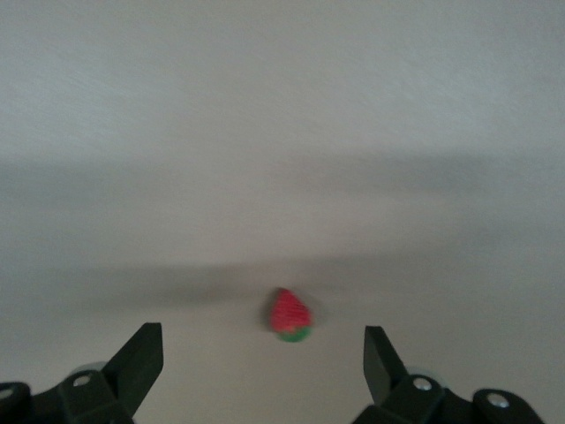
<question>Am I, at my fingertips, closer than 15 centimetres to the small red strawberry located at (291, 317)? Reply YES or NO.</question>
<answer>YES</answer>
